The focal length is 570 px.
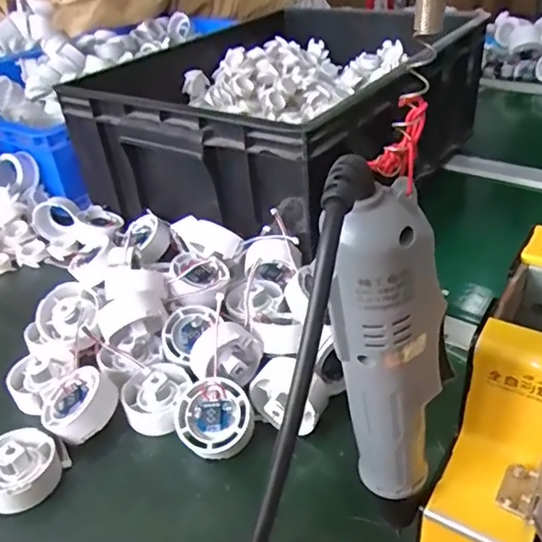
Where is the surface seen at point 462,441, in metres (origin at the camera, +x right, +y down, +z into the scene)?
(0.105, 0.094, 0.311)

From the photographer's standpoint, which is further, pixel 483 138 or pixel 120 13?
pixel 483 138

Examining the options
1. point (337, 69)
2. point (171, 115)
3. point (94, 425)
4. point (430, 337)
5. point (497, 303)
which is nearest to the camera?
point (430, 337)

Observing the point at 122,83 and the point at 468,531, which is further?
the point at 122,83

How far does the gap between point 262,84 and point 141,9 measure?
0.423 metres

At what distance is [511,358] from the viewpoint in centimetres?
27.3

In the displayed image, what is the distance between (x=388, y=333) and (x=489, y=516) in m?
0.134

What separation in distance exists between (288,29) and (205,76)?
0.180 metres

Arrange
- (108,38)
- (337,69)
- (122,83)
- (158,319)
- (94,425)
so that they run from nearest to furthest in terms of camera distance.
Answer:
1. (94,425)
2. (158,319)
3. (122,83)
4. (337,69)
5. (108,38)

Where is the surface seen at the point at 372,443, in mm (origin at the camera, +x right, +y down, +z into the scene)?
(45, 77, 252)

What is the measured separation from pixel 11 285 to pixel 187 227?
0.245m

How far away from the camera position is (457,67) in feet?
2.332

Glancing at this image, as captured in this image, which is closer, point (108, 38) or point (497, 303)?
point (497, 303)

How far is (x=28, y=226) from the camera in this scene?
0.683m

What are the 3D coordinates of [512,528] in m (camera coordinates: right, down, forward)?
(0.114, 0.121, 0.267)

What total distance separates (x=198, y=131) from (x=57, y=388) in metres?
0.258

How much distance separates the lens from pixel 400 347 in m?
0.211

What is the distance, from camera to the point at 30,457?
1.323ft

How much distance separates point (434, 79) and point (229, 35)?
0.299 metres

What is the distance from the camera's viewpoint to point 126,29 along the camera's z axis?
3.281 ft

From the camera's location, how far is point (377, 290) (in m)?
0.192

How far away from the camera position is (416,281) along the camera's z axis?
0.639ft

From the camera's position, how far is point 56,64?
89.2cm
